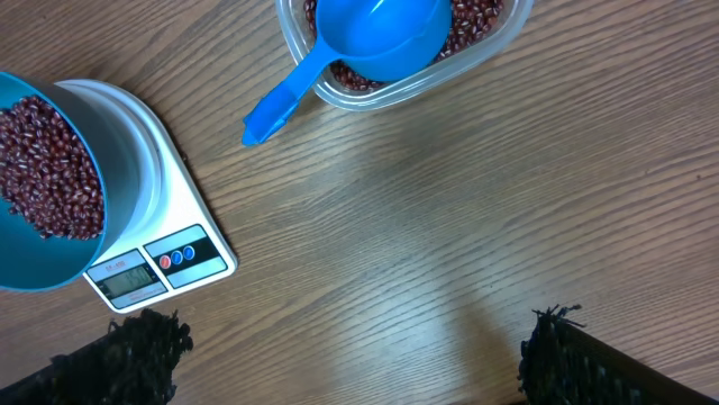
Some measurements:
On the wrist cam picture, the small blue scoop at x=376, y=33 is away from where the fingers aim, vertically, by 7.2 centimetres up.
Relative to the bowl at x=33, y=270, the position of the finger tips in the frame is lower.
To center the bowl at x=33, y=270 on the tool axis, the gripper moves 26.6 centimetres left and 10.4 centimetres down.
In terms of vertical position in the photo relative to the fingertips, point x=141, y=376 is further down.
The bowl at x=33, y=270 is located 33.3 centimetres from the end effector's fingertips.
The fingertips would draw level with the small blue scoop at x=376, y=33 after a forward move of 19.0 centimetres.
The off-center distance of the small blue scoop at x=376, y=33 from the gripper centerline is 1.2 centimetres right.
